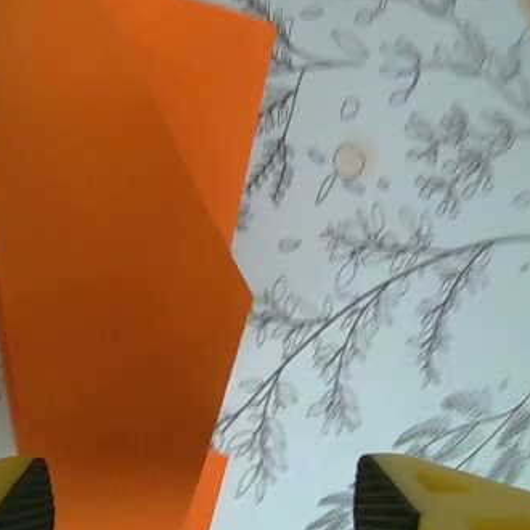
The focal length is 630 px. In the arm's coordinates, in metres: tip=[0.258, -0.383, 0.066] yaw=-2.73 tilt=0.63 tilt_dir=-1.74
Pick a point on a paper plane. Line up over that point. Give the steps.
Paper plane: at (106, 269)
Going straight down, the gripper lands at: (150, 443)
Offset right in the image ≈ -0.008 m
Offset up in the image ≈ 0.033 m
Image right, in the arm's axes = (cos(yaw), sin(yaw)) = (cos(-2.73), sin(-2.73)) = (-0.916, -0.400)
Image up, in the arm's axes = (-sin(yaw), cos(yaw)) = (0.400, -0.916)
Move = offset right × image right + offset up × image up = -0.008 × (-0.916, -0.400) + 0.033 × (0.400, -0.916) = (0.021, -0.027) m
Target = tip + move = (0.258, -0.383) + (0.021, -0.027) = (0.279, -0.410) m
Distance to move = √(0.021² + (-0.027)²) = 0.034 m
Lined up before moving (within 0.02 m)? 0.034 ≥ 0.02, so no
